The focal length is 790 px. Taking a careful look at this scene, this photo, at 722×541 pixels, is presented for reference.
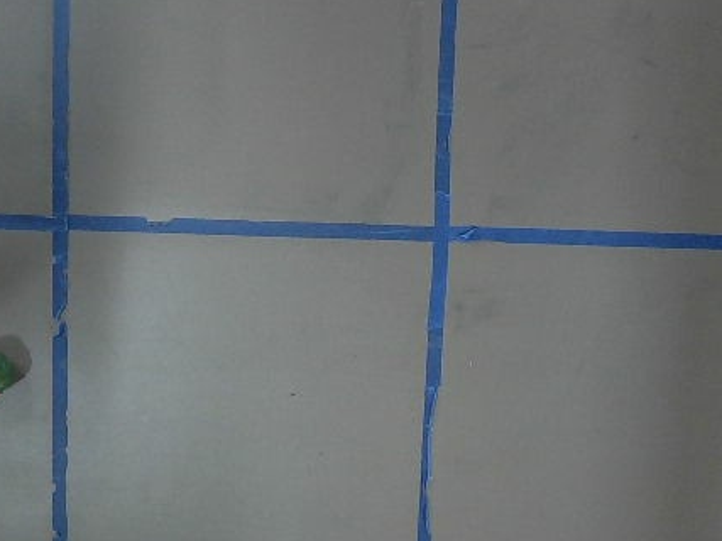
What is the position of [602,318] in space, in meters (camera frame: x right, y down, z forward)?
(0.160, 0.032, 0.520)

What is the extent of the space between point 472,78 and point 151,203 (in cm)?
21.9

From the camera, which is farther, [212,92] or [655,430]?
[655,430]

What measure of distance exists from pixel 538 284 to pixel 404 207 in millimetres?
102

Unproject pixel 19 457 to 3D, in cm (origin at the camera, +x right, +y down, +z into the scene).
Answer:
(-22.5, 12.3, 51.2)

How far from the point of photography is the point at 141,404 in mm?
513

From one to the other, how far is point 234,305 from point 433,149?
163 mm

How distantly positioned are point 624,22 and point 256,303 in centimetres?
29.6

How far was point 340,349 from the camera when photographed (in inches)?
20.26

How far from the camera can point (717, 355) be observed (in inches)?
20.67

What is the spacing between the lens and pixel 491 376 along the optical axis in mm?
520

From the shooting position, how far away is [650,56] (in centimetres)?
50.5

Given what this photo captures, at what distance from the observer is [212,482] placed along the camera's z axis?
52.0cm

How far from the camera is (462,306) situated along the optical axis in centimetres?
51.5

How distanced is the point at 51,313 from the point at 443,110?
28.3 cm

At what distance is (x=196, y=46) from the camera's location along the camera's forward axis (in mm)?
493

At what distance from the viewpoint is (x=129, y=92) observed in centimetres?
49.4

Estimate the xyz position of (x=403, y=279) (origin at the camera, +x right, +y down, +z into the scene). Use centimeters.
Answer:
(2.8, 0.6, 51.2)

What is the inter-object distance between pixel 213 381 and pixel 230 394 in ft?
0.047
